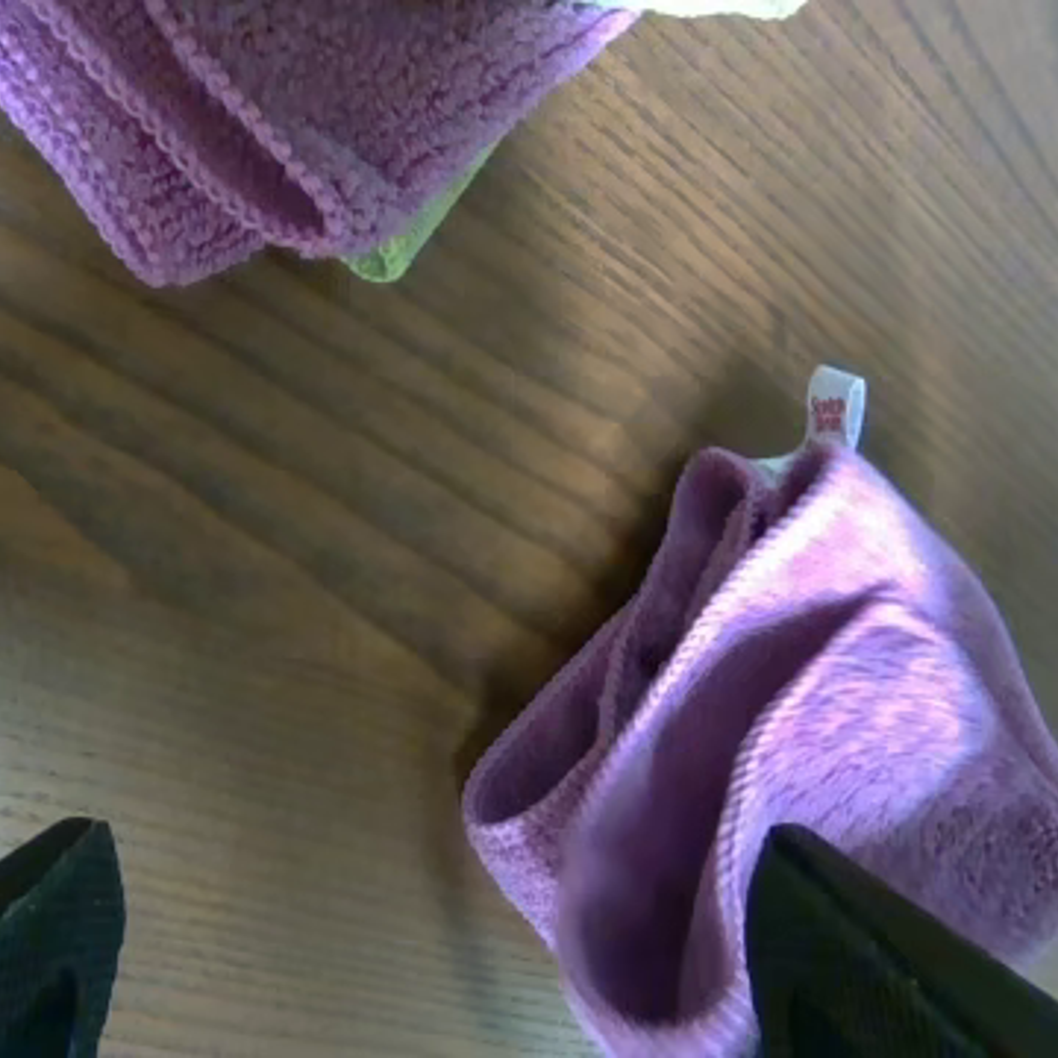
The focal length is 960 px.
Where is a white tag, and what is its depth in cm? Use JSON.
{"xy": [839, 392], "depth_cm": 23.0}
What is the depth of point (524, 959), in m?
0.224
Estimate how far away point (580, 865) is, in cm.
17.8
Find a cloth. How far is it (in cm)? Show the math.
Location: (800, 692)
Edges: (507, 890), (1005, 632)
Span in the image = √((1005 − 507)² + (890 − 632)²) = 561 px
Actual span ≈ 11.8 cm
Depth = focal length × actual span / span in the image = 960 × 11.8 / 561 = 20.2 cm
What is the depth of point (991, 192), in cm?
27.7
